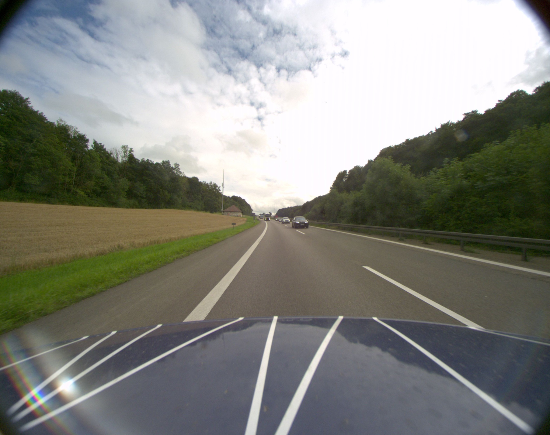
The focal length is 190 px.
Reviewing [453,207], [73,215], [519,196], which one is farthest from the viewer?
[73,215]

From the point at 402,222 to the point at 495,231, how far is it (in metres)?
5.52

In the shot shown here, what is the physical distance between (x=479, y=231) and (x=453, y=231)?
1032 millimetres

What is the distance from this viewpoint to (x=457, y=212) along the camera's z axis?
35.0 feet

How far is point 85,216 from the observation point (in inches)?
1182

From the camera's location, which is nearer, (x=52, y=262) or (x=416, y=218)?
(x=52, y=262)

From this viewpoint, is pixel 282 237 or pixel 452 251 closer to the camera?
pixel 452 251

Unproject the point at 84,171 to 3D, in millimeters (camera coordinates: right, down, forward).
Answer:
(-59824, -15167, 60416)

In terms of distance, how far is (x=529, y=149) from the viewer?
397 inches

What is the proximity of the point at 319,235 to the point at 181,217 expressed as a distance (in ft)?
159

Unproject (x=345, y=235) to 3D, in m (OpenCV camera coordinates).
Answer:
(5.98, 1.33, 16.57)

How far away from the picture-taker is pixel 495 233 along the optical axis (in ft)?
30.9

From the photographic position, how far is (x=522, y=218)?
364 inches

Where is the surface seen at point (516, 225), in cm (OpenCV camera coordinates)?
(1063, 25, 854)

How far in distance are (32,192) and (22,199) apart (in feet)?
9.02

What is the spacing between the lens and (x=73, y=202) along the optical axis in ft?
180

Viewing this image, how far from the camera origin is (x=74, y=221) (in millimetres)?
22362

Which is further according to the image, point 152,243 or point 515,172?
point 152,243

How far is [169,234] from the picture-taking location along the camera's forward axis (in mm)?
21325

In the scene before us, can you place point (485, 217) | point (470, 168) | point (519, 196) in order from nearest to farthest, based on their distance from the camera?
point (519, 196) → point (485, 217) → point (470, 168)

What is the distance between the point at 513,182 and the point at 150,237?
2445 cm

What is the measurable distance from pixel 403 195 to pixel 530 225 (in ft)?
21.9

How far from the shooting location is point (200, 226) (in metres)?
36.4
